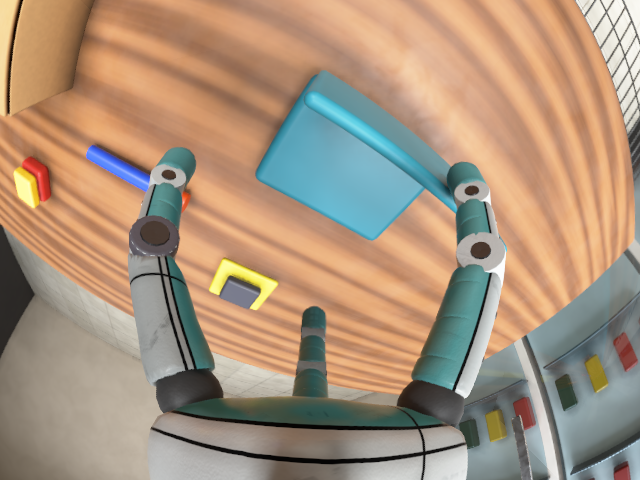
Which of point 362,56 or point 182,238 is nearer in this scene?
point 362,56

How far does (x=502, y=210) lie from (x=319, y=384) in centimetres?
27.9

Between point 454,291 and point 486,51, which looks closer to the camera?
point 454,291

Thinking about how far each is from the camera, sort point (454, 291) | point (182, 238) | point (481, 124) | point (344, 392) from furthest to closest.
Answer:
point (344, 392)
point (182, 238)
point (481, 124)
point (454, 291)

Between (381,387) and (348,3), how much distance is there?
80.5cm

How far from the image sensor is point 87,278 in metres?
0.37

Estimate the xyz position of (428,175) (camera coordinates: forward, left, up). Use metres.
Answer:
(0.094, -0.043, 0.026)

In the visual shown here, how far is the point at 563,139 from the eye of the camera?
17.8cm

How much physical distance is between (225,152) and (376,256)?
0.663 ft

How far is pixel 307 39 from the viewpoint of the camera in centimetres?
15.4

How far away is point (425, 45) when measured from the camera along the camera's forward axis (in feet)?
0.49

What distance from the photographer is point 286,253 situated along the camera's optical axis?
0.30 m

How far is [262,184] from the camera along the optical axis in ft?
0.79

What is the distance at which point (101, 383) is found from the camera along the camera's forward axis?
7.325 ft

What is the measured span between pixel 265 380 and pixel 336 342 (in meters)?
2.81

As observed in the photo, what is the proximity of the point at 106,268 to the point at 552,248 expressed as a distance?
2.447 feet

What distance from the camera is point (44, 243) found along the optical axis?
310mm

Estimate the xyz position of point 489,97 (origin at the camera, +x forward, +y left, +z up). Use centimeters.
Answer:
(17.0, -15.3, 12.9)

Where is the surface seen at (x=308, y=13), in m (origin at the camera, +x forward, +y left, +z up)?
(0.139, 0.009, 0.171)

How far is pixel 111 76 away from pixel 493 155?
0.39 meters

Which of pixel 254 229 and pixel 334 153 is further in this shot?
pixel 254 229

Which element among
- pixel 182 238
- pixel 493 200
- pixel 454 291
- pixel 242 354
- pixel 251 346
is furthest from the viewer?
pixel 242 354

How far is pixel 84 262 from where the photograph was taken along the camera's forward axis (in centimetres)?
33.5
